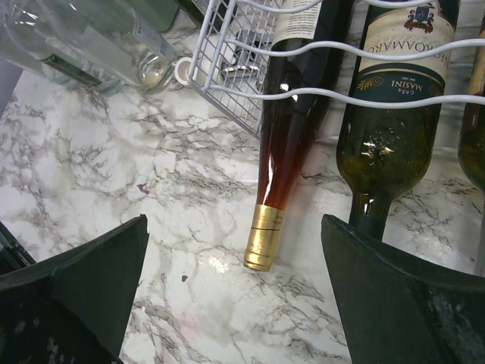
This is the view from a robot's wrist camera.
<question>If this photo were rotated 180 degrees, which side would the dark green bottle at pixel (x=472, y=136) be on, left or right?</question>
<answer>Left</answer>
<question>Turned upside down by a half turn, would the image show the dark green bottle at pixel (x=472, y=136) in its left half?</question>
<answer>Yes</answer>
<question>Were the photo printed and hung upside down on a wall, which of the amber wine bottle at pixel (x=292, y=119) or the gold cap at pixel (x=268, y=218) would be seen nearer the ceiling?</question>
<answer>The gold cap</answer>
